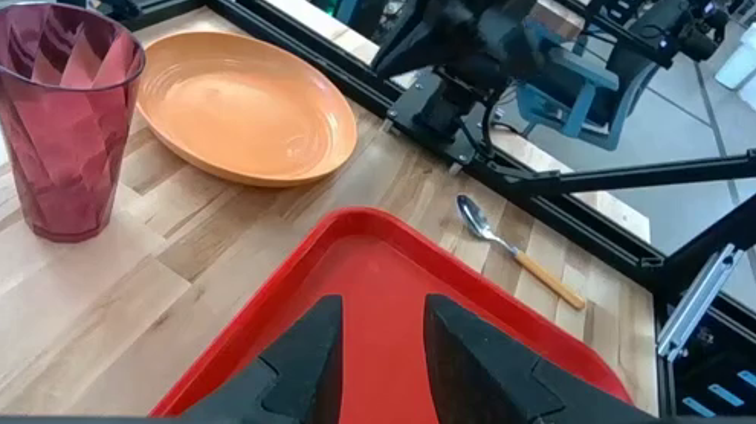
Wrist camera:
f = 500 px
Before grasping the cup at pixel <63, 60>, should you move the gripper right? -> no
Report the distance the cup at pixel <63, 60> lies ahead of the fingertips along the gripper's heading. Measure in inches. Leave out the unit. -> 10.1
